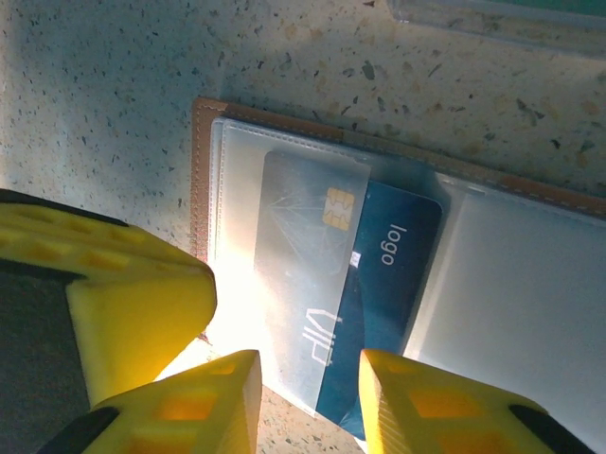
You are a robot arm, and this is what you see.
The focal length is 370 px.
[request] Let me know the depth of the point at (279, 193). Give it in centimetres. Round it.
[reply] 12 cm
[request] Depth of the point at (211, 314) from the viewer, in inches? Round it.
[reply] 4 in
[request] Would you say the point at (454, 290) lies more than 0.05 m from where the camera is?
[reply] yes
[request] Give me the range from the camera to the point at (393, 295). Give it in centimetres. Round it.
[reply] 10 cm
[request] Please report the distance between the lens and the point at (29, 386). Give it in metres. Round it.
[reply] 0.07 m
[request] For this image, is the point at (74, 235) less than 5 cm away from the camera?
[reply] no
